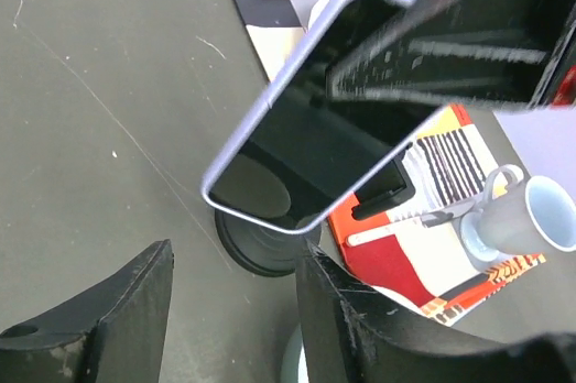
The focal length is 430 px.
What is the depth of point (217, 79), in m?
0.471
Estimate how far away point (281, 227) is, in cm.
26.5
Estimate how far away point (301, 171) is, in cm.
23.0
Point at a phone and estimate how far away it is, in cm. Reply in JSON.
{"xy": [303, 150], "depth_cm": 21.9}
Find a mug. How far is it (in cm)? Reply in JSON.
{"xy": [528, 221], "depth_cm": 45.4}
